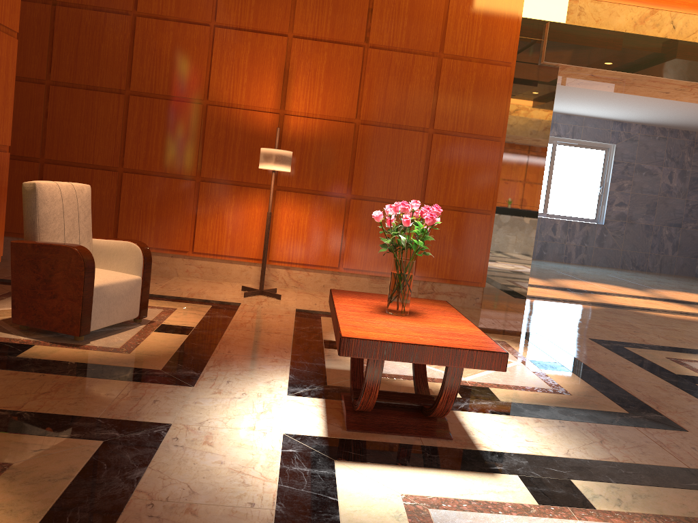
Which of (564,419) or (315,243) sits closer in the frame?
(564,419)

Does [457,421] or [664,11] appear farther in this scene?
[664,11]

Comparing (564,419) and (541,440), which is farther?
(564,419)

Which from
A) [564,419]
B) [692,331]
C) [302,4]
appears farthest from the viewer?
[692,331]

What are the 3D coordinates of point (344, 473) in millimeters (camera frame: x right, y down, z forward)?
(-18, 960, 2452)

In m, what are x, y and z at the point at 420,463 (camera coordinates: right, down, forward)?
(0.31, 0.98, 2.63)

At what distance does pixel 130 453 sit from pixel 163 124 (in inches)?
177

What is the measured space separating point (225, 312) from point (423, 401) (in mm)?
2434

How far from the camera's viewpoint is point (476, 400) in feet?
11.7

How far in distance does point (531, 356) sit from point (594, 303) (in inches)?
153

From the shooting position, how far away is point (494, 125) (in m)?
6.52

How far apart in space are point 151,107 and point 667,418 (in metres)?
5.35

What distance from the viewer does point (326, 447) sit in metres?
2.68

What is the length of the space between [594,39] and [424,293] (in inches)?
129

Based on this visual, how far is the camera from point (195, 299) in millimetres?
5424

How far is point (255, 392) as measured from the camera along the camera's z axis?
326 cm

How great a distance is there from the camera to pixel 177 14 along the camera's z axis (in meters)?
6.20

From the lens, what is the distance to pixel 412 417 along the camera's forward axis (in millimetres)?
3045

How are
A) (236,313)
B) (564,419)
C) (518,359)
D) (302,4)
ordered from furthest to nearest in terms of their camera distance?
(302,4)
(236,313)
(518,359)
(564,419)

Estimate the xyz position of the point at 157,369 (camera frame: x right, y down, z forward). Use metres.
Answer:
(-1.09, 0.75, 3.45)

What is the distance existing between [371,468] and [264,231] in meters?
4.19

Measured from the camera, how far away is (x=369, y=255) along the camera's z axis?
6556mm

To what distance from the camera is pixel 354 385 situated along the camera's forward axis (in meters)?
3.26
